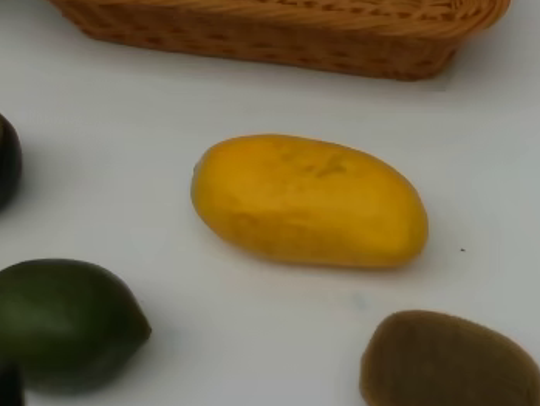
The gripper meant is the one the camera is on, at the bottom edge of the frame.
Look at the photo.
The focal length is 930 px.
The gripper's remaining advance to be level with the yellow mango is 296 millimeters.
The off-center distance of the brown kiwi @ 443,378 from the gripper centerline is 45 millimeters to the right.
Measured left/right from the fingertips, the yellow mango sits 19 millimeters to the left.
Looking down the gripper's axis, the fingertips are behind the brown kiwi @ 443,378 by 218 millimeters.
